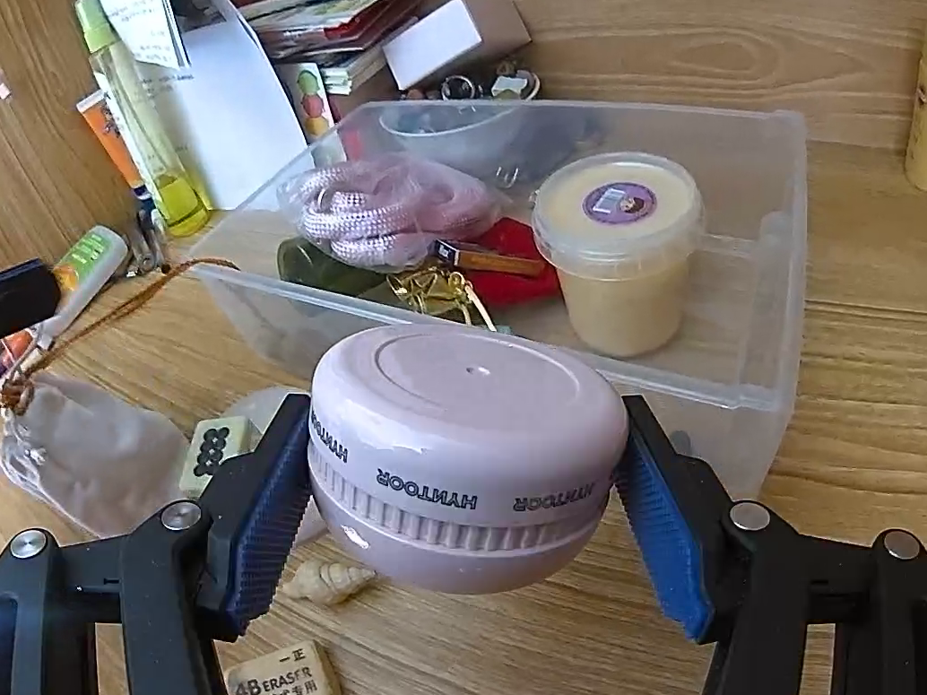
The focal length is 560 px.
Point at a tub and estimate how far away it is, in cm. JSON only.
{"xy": [619, 248], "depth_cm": 18.8}
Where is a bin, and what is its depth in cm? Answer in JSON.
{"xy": [758, 302], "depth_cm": 23.4}
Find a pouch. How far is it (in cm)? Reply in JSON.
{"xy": [103, 464], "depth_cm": 17.8}
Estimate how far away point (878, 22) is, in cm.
24.8
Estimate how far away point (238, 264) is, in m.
0.27
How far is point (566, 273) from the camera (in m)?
0.21
